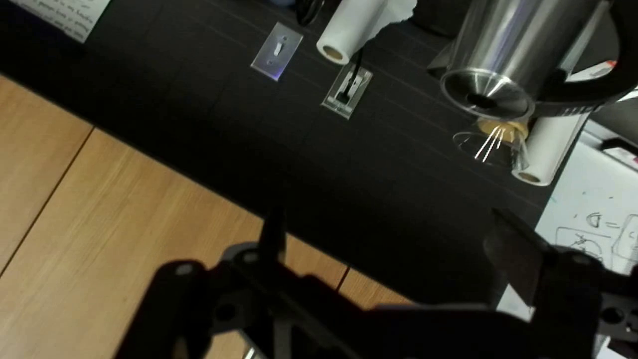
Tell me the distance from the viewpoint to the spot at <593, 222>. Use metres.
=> Approximately 0.885 metres
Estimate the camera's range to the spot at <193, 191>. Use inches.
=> Approximately 16.4 inches
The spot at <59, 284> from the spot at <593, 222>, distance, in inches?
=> Approximately 41.9 inches
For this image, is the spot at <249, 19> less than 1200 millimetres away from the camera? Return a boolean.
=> True
